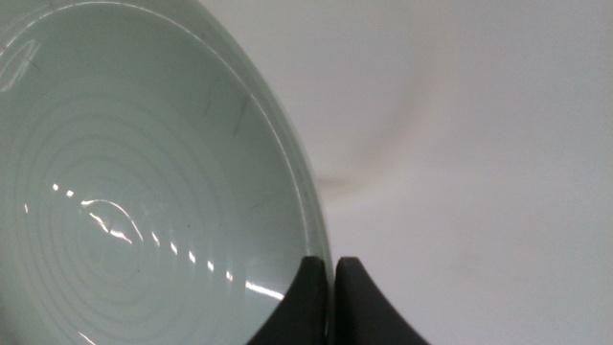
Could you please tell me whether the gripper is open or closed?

The gripper is almost closed, with its fingertips close together at the edge of the green dish.

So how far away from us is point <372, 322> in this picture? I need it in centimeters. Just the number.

8.2

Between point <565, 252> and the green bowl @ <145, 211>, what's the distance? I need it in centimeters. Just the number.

24.9

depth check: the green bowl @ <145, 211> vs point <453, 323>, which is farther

point <453, 323>

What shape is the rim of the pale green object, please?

Round, with a curved edge

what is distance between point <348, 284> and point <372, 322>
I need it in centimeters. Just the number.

1.6

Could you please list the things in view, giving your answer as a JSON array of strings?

["pale green round dish", "black gripper fingers", "plain light surface"]

